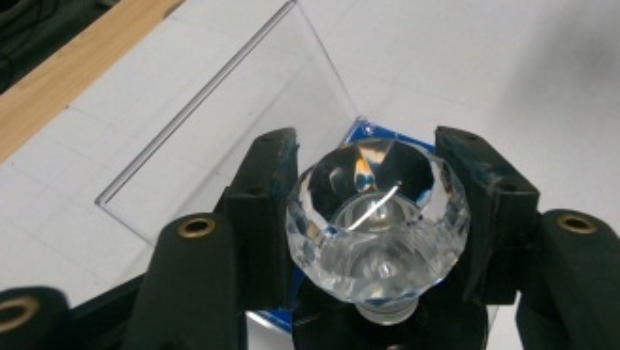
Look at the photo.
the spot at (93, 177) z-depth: 291 millimeters
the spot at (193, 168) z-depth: 188 millimeters
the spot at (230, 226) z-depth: 80 millimeters
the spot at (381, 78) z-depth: 302 millimeters
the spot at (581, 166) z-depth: 234 millimeters
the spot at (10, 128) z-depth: 361 millimeters
